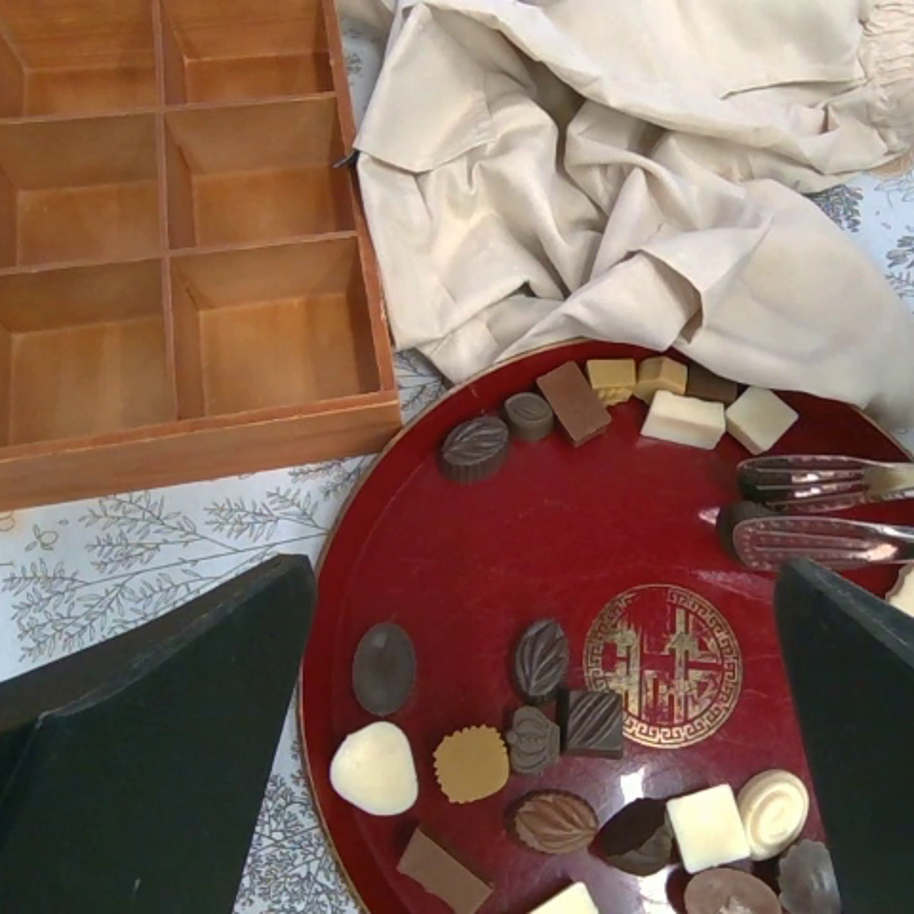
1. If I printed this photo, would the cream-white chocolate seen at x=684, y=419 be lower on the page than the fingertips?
No
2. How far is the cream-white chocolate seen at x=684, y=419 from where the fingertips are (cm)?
Approx. 24.4 cm
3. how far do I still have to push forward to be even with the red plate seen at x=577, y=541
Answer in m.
Approx. 0.130 m
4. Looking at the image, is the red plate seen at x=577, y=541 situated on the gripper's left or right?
Right
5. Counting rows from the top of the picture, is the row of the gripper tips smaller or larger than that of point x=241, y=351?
Larger
